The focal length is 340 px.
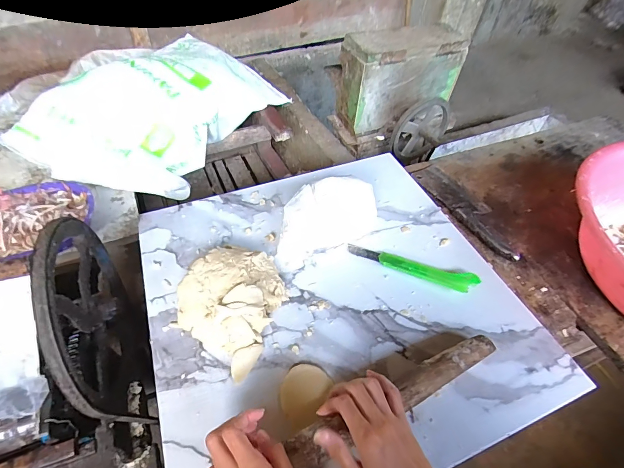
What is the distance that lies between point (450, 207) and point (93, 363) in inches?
23.68

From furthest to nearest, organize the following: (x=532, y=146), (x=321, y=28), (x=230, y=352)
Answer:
(x=321, y=28) → (x=532, y=146) → (x=230, y=352)

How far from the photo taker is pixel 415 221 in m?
0.585

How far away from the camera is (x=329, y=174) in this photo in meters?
0.658

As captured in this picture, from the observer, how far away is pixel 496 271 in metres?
0.536

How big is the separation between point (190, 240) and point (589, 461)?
59.10 inches

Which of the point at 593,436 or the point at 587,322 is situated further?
the point at 593,436

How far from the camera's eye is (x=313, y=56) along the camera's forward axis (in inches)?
63.01

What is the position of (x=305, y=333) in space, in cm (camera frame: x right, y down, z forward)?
(-0.9, 13.2, 45.4)

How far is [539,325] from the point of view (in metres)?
0.468

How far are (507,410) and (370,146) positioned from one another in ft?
2.658

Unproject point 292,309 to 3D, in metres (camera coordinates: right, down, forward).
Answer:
(-0.028, 0.106, 0.475)

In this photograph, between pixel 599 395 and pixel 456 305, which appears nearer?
pixel 456 305

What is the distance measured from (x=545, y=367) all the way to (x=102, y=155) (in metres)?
1.011

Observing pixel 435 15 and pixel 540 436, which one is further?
pixel 435 15

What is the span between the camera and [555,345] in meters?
0.451

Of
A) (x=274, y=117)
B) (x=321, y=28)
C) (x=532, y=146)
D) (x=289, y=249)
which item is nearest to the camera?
(x=289, y=249)

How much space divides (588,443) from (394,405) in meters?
1.315

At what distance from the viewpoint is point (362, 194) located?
21.30 inches

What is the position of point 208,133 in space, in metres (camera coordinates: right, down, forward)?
(-0.301, -0.292, 0.996)

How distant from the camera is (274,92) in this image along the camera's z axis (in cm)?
112.5

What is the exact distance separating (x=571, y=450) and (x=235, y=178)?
1.502 m

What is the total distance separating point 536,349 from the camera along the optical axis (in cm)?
44.7
